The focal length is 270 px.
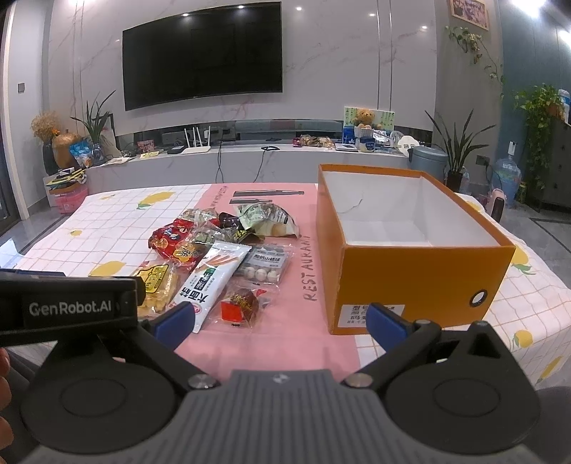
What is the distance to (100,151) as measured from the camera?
167.5 centimetres

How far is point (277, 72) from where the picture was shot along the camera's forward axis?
148.4 centimetres

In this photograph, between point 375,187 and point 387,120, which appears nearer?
point 375,187

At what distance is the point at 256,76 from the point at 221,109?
347 millimetres

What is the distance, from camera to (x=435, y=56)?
1.401 m

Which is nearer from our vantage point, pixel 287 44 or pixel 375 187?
pixel 375 187

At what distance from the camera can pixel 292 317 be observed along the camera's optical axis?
301 mm

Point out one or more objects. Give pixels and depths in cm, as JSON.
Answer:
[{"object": "open empty orange box", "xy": [421, 278], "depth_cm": 23.1}, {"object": "red bag", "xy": [171, 241], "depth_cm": 39.3}, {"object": "green-white bag", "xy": [268, 220], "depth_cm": 45.4}, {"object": "white carrot-stick pack", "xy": [214, 282], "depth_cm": 31.2}, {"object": "small red-brown sweet", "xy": [241, 307], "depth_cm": 27.9}, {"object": "yellow crisp bag", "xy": [157, 286], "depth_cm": 29.7}]

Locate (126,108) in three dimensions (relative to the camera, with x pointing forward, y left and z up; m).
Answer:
(1.582, 1.163, 0.991)

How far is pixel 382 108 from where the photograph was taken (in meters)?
1.661

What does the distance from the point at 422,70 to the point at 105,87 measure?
2455 millimetres

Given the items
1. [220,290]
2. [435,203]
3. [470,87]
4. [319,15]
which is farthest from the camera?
[470,87]

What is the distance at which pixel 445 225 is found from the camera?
37.5 centimetres

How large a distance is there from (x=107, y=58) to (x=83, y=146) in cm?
75.3

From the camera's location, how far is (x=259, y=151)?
5.286 ft

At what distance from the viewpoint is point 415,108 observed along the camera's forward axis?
5.346 feet

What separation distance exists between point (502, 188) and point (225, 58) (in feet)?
7.748

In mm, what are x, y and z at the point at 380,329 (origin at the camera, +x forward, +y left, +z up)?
(114, -46, -41)
